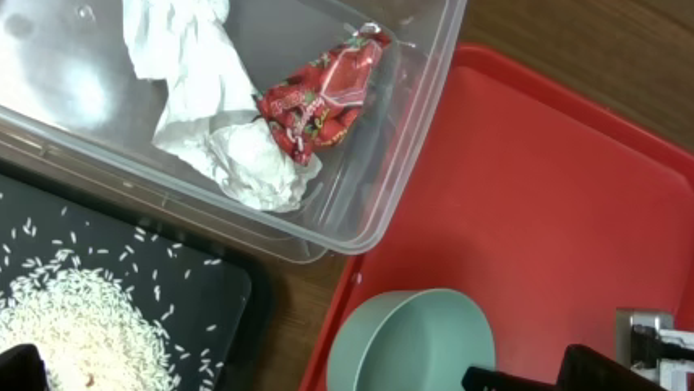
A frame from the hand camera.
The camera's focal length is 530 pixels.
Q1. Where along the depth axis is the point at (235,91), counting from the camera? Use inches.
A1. 12.8

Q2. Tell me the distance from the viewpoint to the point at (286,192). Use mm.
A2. 317

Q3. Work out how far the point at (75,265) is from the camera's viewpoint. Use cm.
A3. 32.7

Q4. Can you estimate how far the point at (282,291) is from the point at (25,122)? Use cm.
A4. 19.6

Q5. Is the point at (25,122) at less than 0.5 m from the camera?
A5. Yep.

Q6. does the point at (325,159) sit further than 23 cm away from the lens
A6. Yep.

